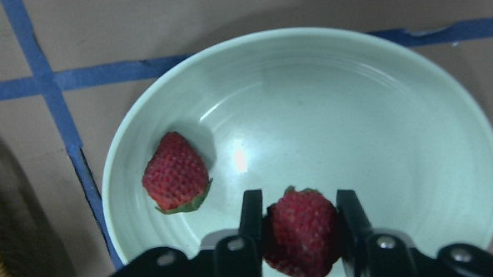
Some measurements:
Estimate the sideways and vertical offset of the plate at [328, 110] from the gripper's line of sight. Tell me briefly.
Approximately 0.6 inches to the right and 1.4 inches up.
how far do I still have to push forward to be even with the plate at [328, 110]
Tell me briefly.
1.5 inches from the fingertips.
